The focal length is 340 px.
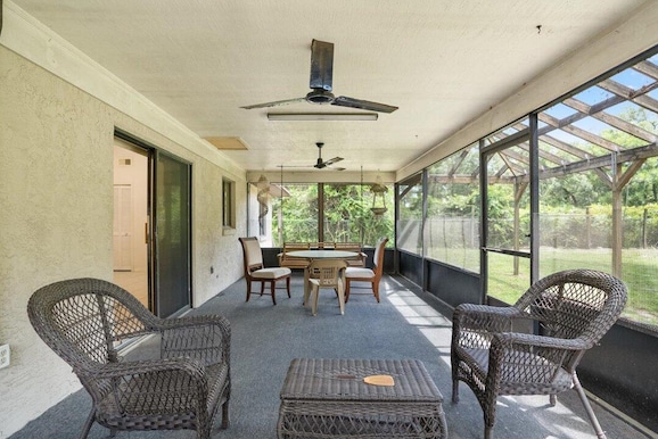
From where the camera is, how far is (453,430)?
1861mm

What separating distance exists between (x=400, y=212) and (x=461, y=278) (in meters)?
3.64

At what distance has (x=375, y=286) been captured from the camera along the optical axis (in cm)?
487

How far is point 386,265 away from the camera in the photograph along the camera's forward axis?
7.94 metres

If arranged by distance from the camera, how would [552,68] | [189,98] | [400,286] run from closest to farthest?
[552,68]
[189,98]
[400,286]

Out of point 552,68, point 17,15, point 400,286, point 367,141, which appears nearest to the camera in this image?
point 17,15

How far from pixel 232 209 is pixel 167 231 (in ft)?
9.59

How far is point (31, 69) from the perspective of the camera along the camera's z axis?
2030 millimetres

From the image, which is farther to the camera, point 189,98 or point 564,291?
point 189,98

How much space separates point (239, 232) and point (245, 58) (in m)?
4.99

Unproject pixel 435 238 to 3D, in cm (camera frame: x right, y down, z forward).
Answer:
(167, 30, 538)

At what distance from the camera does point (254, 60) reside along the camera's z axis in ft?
8.28

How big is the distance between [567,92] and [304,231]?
618 cm

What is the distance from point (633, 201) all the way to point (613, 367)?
1.05 m

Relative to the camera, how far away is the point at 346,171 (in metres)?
7.87

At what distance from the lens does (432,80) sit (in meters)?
2.87

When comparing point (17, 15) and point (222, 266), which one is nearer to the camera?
point (17, 15)

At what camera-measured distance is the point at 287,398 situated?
144 centimetres

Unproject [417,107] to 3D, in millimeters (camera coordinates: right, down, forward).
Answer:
(906, -1149, 3544)

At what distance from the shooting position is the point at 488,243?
144 inches

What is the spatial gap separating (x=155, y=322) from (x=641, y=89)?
311 centimetres

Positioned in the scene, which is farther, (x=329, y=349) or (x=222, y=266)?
(x=222, y=266)

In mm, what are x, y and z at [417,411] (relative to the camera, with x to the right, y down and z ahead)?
(367, 799, 1408)
